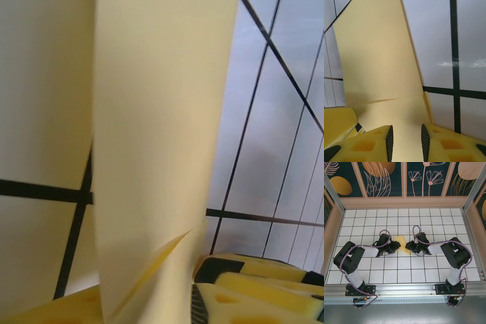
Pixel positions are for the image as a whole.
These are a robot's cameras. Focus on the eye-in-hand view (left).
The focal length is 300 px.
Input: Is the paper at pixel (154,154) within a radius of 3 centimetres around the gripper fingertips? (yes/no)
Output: no
